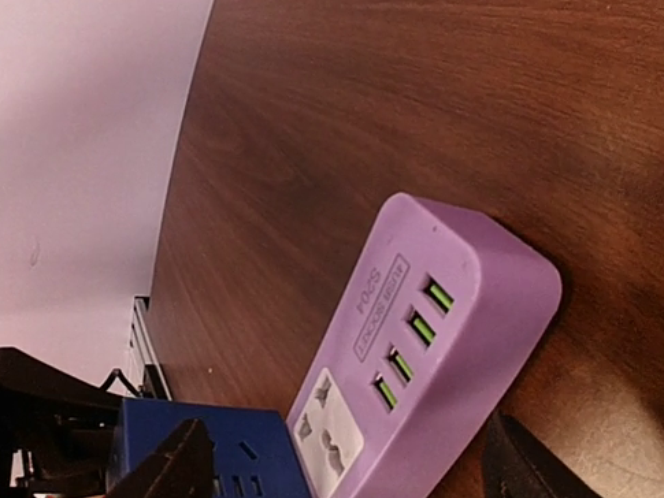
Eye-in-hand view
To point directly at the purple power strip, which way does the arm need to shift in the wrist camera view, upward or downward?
Up
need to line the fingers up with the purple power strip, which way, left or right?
Right
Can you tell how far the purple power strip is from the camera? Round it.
About 10cm
